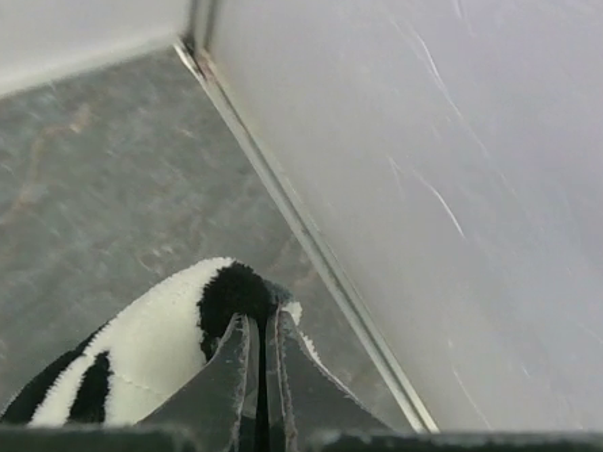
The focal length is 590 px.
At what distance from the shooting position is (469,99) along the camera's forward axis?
16.20 inches

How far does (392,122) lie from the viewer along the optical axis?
489 millimetres

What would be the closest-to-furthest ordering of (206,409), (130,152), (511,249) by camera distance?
(206,409) < (511,249) < (130,152)

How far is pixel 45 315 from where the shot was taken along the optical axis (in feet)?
1.681

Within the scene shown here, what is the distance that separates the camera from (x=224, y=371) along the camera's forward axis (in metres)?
0.099

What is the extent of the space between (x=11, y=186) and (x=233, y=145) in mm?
231

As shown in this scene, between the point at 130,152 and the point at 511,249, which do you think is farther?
the point at 130,152

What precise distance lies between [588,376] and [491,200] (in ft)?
0.458

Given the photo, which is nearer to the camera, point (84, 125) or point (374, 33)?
point (374, 33)

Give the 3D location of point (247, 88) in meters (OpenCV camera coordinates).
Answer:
(-0.062, -0.155, 0.671)

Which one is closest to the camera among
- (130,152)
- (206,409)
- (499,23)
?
(206,409)

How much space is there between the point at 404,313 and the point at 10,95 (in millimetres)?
460

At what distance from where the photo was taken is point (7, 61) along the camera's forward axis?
59.5cm

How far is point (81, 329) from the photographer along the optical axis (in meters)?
0.516

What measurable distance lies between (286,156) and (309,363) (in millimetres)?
552

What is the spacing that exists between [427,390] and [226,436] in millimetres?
541

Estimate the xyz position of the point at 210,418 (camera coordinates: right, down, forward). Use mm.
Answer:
(-13, 27, 79)

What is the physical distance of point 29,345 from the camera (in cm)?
49.8

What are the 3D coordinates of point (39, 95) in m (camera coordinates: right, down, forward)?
(-0.275, -0.137, 0.608)

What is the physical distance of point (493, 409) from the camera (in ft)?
1.688

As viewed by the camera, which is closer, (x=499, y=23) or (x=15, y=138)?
(x=499, y=23)

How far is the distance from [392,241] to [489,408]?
0.562ft

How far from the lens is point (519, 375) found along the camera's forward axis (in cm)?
47.1
